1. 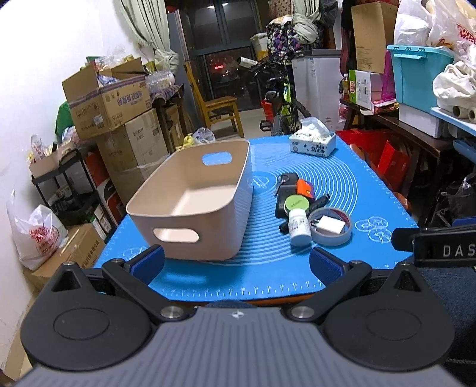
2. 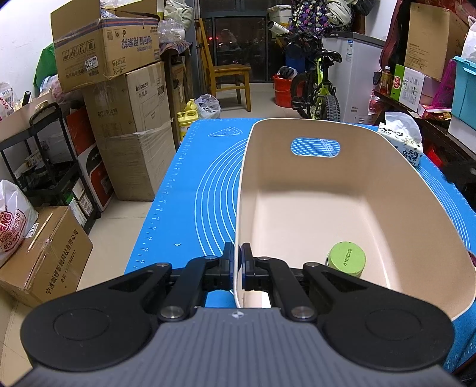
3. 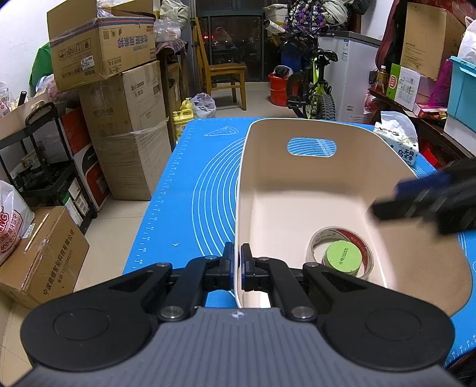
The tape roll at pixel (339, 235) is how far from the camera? Approximately 26.2 cm.
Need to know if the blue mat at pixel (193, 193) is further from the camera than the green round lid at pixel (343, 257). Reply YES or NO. YES.
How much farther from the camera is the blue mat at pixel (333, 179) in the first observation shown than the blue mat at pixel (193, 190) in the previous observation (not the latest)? 15.4 cm.
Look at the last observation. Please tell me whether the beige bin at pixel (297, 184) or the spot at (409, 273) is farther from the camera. The beige bin at pixel (297, 184).
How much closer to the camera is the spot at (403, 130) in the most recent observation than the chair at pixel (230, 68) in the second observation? 127.0 cm.
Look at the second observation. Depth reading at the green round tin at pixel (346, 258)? Approximately 22.4 cm.
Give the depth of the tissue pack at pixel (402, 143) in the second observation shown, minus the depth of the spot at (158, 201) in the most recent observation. 6.6 cm.
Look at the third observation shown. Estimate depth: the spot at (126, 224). Approximately 89.8 cm.
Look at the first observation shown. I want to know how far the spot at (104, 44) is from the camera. Approximately 147.7 cm.
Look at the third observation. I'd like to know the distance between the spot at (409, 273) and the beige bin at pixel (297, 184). Approximately 21.9 cm.
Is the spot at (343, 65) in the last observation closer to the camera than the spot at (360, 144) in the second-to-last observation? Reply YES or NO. NO.
